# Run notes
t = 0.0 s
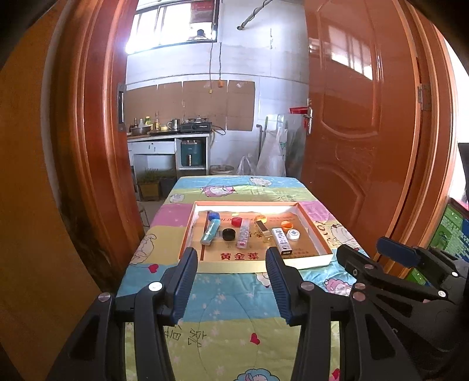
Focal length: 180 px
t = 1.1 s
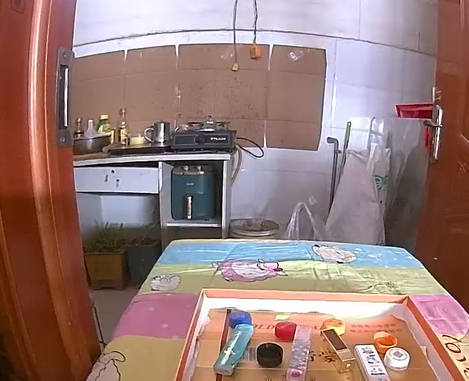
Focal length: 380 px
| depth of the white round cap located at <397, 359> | 360 mm |
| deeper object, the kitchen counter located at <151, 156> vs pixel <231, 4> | Pixel <231, 4> |
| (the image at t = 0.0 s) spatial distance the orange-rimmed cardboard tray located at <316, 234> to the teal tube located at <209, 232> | 247 mm |
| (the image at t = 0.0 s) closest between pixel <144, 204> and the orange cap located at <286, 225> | The orange cap located at <286, 225> |
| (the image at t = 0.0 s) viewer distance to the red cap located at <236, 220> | 442 mm |
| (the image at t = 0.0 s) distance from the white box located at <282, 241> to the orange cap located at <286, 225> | 70 mm |
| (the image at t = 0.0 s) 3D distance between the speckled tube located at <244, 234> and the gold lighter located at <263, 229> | 47 mm |
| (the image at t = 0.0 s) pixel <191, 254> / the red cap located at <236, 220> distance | 334 mm |
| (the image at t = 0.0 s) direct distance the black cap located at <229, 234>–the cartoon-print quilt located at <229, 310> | 184 mm |
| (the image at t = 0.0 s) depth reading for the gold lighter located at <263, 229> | 400 mm |
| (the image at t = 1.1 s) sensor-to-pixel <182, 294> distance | 556 mm |
